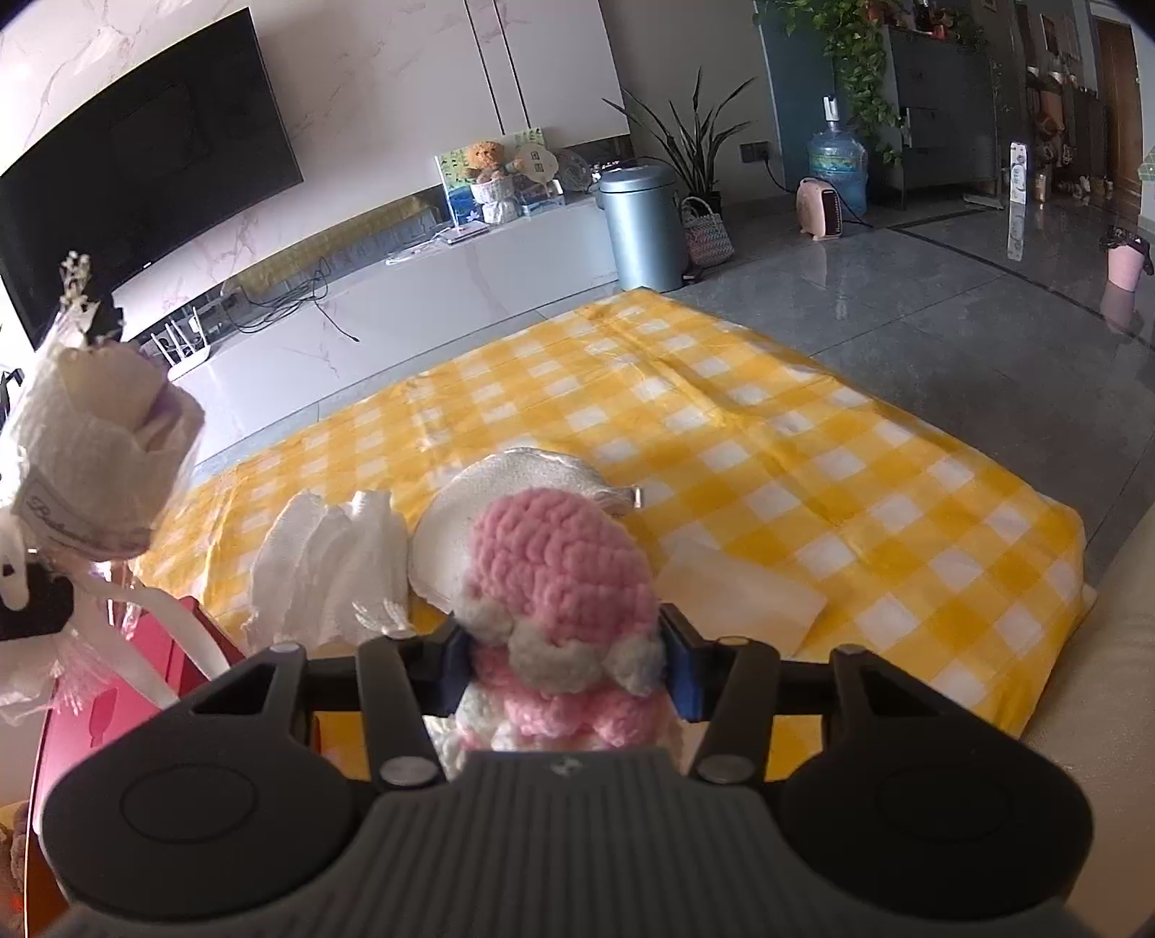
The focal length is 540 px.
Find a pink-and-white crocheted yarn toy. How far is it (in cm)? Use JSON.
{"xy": [559, 607], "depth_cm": 10.6}
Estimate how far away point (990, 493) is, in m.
0.27
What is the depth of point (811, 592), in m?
0.26
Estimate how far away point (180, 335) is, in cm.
143.5
